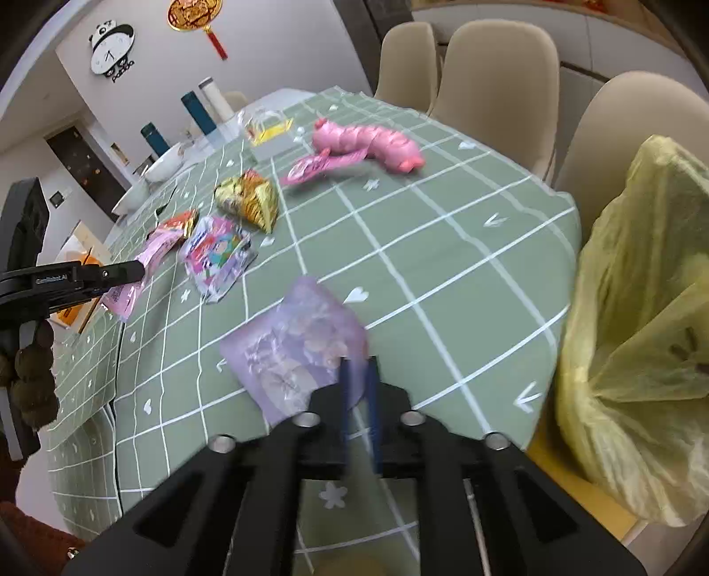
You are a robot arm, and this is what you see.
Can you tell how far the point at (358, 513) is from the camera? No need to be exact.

94 mm.

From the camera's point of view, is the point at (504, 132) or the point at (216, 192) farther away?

The point at (504, 132) is further away.

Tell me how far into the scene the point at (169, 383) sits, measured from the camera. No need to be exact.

About 172 mm from the camera.

